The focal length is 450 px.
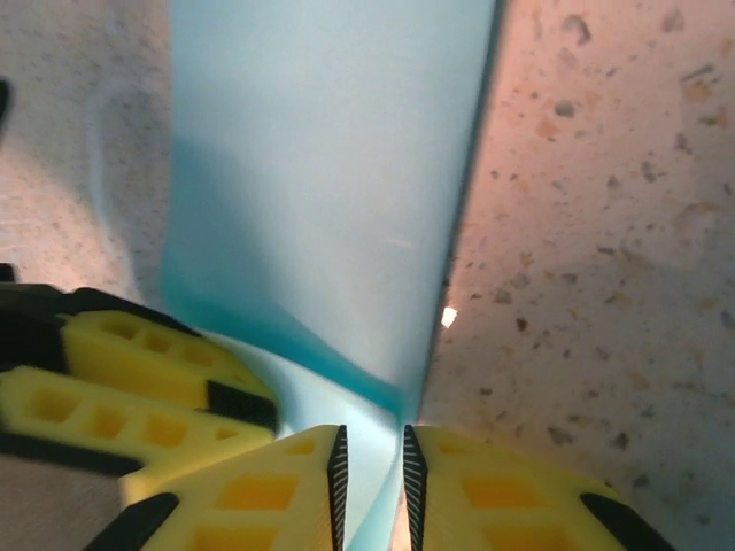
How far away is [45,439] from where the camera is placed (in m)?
0.085

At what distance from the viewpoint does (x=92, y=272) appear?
203 millimetres

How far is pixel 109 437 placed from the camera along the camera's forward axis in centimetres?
9.9

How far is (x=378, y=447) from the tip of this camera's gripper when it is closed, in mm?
19

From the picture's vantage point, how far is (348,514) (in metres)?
0.125

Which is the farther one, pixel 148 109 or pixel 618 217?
pixel 148 109

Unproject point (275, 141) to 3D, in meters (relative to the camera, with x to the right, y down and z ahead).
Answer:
(-0.022, -0.033, 0.107)

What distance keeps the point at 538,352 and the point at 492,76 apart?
0.154 ft

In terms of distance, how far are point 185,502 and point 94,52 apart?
6.19 inches

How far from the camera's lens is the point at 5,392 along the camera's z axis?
92 millimetres

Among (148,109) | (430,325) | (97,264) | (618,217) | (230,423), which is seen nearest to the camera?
(618,217)

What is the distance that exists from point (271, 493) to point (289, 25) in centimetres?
9.1

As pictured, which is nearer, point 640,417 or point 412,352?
point 640,417

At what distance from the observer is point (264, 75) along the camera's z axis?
0.103 metres

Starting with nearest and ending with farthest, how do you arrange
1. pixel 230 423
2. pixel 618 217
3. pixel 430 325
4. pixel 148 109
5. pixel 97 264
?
pixel 618 217
pixel 430 325
pixel 230 423
pixel 148 109
pixel 97 264

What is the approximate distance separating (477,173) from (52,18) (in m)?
0.181

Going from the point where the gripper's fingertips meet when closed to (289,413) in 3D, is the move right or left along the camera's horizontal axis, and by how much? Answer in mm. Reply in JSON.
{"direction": "left", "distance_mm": 24}

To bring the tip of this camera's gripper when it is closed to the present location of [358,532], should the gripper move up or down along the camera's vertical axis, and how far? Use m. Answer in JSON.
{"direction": "down", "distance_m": 0.035}

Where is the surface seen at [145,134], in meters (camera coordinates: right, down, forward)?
(-0.072, -0.047, 0.144)

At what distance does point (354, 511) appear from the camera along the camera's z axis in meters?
0.123

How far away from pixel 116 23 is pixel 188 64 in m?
0.041

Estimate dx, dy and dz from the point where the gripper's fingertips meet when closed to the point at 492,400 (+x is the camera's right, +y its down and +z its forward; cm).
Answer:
(2.2, -1.1, -0.6)

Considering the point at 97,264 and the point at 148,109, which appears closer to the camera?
the point at 148,109

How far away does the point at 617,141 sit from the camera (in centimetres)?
6.3

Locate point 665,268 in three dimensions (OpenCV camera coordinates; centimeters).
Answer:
(4.2, -0.2, 6.3)

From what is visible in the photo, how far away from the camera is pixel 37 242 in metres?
0.244

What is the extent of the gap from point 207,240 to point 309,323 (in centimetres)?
4.6
